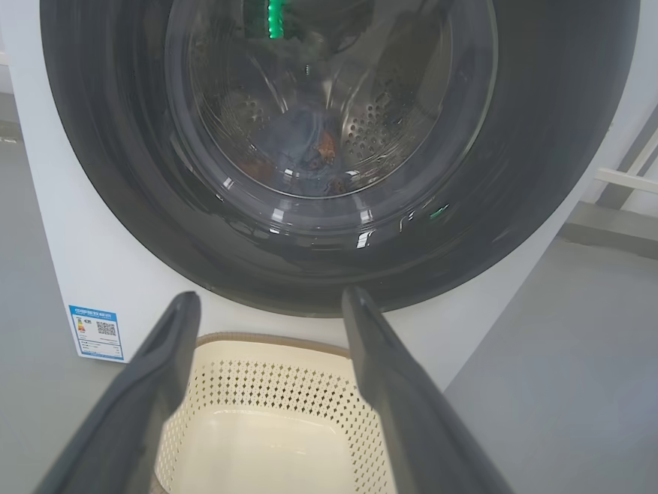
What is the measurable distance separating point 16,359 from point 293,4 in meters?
0.637

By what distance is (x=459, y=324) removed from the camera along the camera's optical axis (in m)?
0.527

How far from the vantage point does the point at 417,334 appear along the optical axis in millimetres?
534

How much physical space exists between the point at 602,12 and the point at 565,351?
2.624 feet

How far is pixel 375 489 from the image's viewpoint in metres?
0.463

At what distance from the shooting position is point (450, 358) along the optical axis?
0.569m

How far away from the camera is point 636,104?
0.363 m

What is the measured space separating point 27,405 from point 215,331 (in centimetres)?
29.5

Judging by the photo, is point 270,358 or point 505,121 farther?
point 270,358

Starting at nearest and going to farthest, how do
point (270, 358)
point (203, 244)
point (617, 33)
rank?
1. point (617, 33)
2. point (203, 244)
3. point (270, 358)

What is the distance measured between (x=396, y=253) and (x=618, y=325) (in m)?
0.940

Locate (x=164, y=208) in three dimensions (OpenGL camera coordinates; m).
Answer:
(-0.172, 0.039, -0.364)

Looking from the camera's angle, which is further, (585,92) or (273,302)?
(273,302)

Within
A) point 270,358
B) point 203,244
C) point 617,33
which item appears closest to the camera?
point 617,33

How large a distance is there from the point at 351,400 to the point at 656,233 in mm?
1558

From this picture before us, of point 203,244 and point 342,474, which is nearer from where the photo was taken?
point 203,244

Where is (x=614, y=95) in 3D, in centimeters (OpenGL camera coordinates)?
(22.7, 12.1, -30.8)

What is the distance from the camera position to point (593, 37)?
0.294 meters

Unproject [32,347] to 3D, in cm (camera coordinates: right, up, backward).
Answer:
(-48.3, -16.6, -54.0)

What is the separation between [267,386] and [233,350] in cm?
9.0

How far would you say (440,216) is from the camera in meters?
0.403

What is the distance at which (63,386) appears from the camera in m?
0.506

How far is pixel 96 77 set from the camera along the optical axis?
0.287 meters
